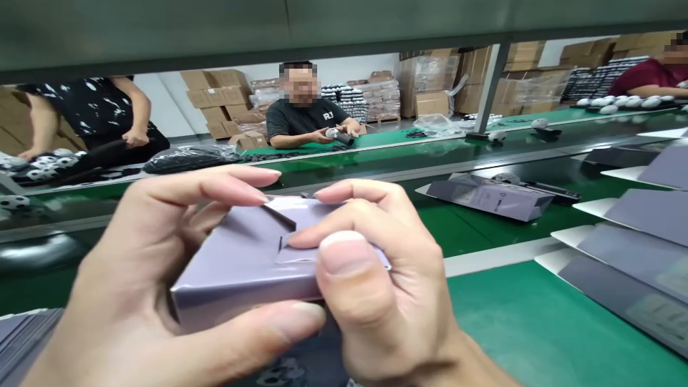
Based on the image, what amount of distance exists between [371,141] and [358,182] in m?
1.17

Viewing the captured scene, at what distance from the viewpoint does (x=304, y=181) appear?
1556 millimetres

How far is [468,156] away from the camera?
3.902 feet

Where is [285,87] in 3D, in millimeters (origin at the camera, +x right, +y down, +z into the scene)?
(-286, -691, 1117)

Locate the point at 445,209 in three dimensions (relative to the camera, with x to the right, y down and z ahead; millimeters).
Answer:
(235, 49, 500)

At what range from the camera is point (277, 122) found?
122.0cm

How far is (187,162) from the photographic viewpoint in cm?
102.2

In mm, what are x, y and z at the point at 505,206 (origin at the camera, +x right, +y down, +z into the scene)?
(320, 35, 424)

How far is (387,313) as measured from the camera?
6.0cm

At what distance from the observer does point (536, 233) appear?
0.41 m

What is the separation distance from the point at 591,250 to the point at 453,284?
0.617ft

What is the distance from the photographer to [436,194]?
1.806 ft

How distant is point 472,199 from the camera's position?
18.87 inches

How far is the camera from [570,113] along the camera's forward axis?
1.53 meters
